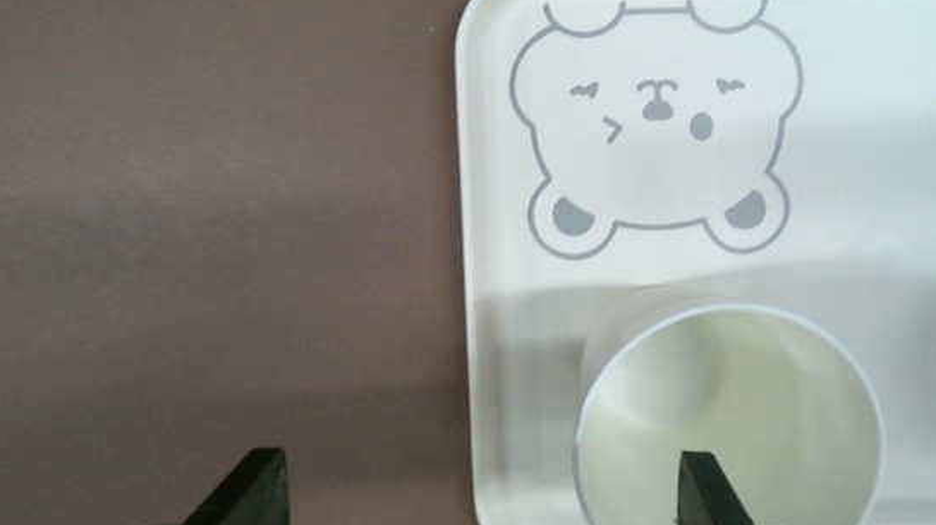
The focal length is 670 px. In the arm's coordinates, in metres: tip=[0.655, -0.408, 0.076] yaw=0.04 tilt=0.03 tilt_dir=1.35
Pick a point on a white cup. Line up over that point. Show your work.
White cup: at (729, 433)
Where the gripper would land: (494, 392)
Offset right in the picture ~ 0.085 m
Offset up in the picture ~ -0.016 m
Picture right, in the arm's axes = (cos(yaw), sin(yaw)) = (cos(0.04), sin(0.04)) = (0.999, 0.040)
Picture up, in the arm's axes = (-sin(yaw), cos(yaw)) = (-0.040, 0.999)
Move = offset right * picture right + offset up * picture up = 0.085 * (0.999, 0.040) + (-0.016) * (-0.040, 0.999) = (0.086, -0.013) m
Goal = tip + move = (0.655, -0.408) + (0.086, -0.013) = (0.741, -0.421) m
Length of the move = sqrt(0.086**2 + (-0.013)**2) = 0.087 m
Already lined up (within 0.02 m)? 0.087 >= 0.02, so no
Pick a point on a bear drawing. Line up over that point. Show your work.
Bear drawing: at (656, 127)
Where the gripper would land: (494, 392)
Offset right in the picture ~ 0.060 m
Offset up in the picture ~ 0.096 m
Picture right, in the arm's axes = (cos(yaw), sin(yaw)) = (cos(0.04), sin(0.04)) = (0.999, 0.040)
Picture up, in the arm's axes = (-sin(yaw), cos(yaw)) = (-0.040, 0.999)
Move = offset right * picture right + offset up * picture up = 0.060 * (0.999, 0.040) + 0.096 * (-0.040, 0.999) = (0.056, 0.098) m
Goal = tip + move = (0.655, -0.408) + (0.056, 0.098) = (0.711, -0.310) m
Length of the move = sqrt(0.056**2 + 0.098**2) = 0.113 m
Already lined up (within 0.02 m)? 0.113 >= 0.02, so no
